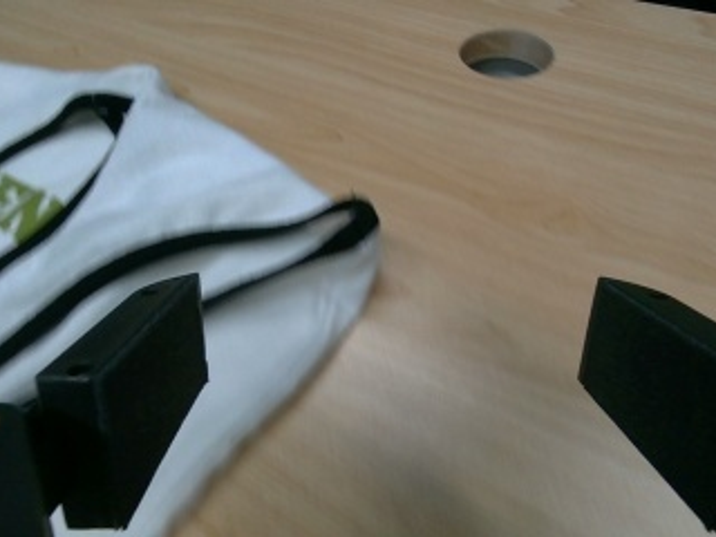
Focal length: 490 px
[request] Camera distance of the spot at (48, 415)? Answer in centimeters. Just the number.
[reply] 6.3
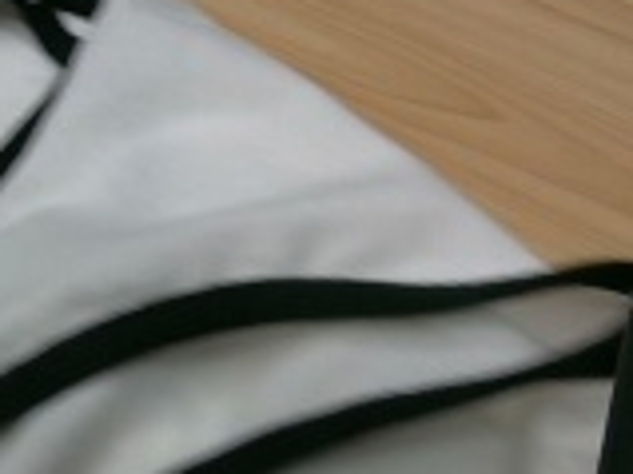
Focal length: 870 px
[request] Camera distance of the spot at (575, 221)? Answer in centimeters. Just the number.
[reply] 19.7
